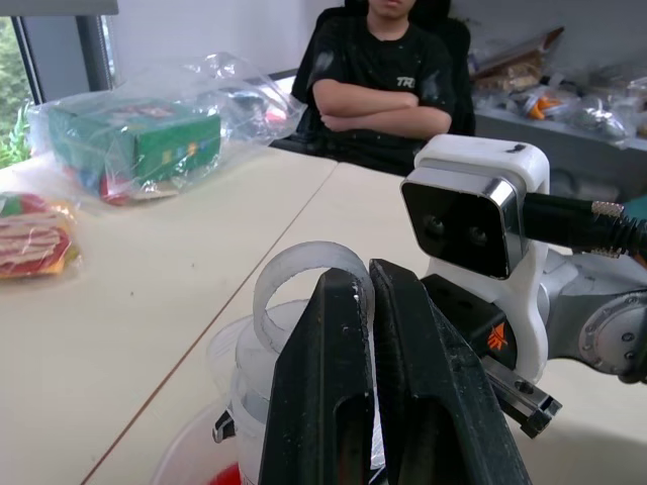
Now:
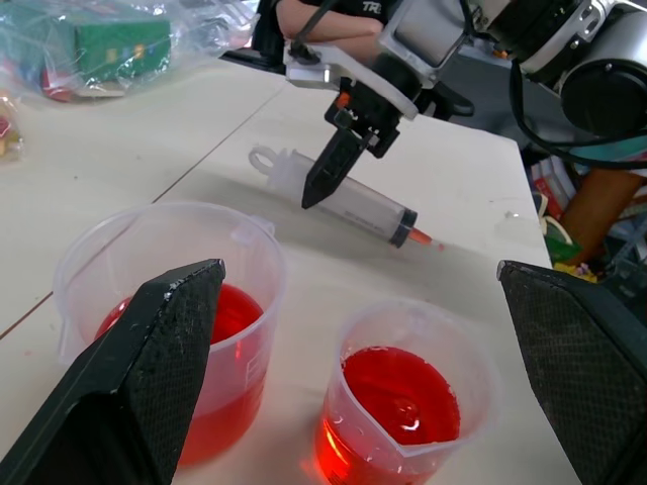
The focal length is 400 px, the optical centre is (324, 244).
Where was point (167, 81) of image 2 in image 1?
[218, 174]
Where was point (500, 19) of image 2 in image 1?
moved
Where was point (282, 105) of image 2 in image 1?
[333, 192]
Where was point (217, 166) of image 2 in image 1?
hidden
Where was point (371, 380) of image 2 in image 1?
out of view
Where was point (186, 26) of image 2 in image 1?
[236, 121]
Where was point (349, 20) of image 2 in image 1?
[384, 95]
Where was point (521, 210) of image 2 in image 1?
hidden
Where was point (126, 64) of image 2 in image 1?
[180, 163]
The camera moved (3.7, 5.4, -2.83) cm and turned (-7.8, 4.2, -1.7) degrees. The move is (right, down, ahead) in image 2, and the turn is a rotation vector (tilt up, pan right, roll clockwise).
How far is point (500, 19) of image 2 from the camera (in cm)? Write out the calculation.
Match in image 1: it moved, so can't triangulate
Estimated depth: about 26.2 cm
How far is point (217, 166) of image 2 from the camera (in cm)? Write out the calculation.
Match in image 1: hidden, so can't triangulate
Estimated depth: about 42.5 cm
